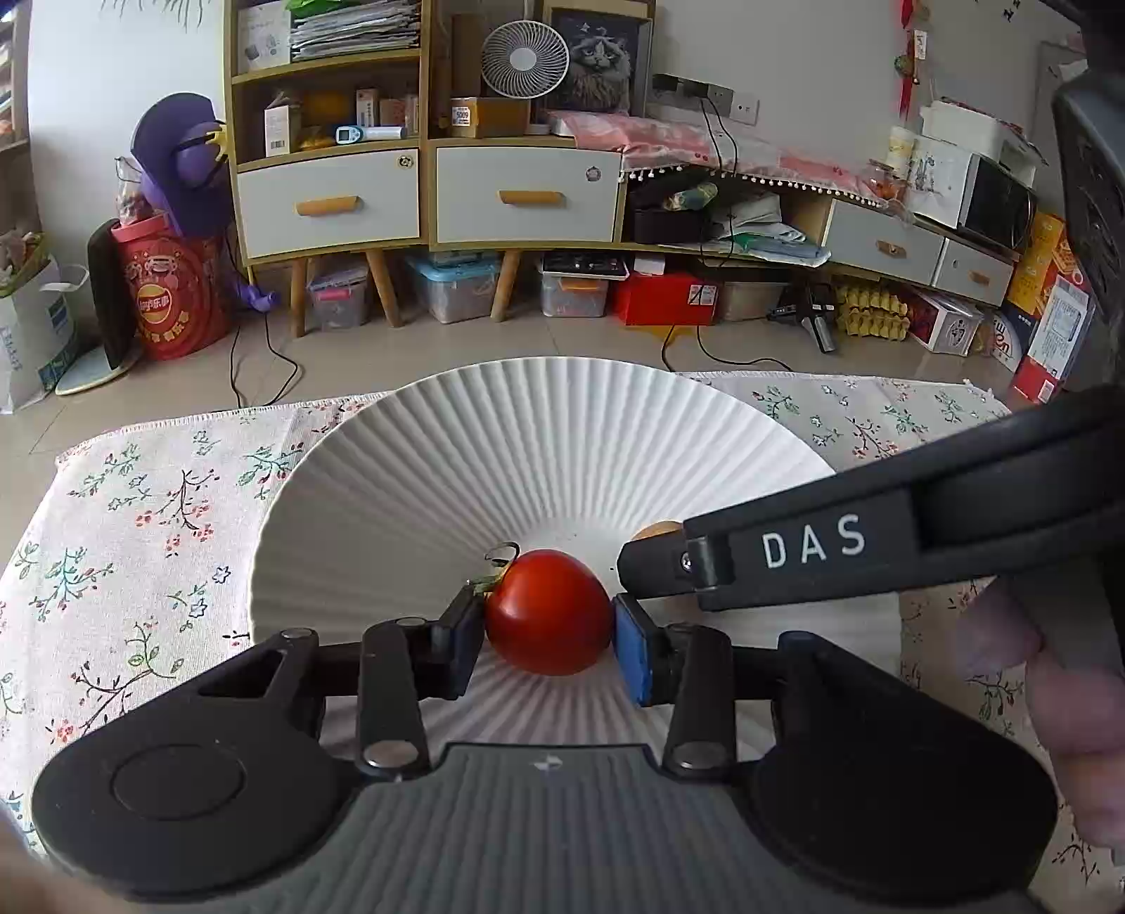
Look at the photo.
- Does the red tomato measure less than 10 millimetres from side to side?
= no
- What's the depth of the red tomato in this frame in millimetres? Leave out the unit.
= 140
- In the actual world, the floral cloth at pixel (123, 585) is how far from the white ribbed plate at pixel (568, 455) in millimetres? Leave out the unit.
= 207
